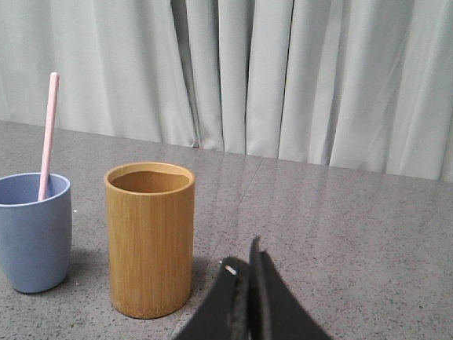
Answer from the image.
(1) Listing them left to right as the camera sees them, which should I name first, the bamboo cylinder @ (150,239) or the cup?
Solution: The cup.
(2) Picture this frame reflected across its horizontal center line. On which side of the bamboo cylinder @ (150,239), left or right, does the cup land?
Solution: Left.
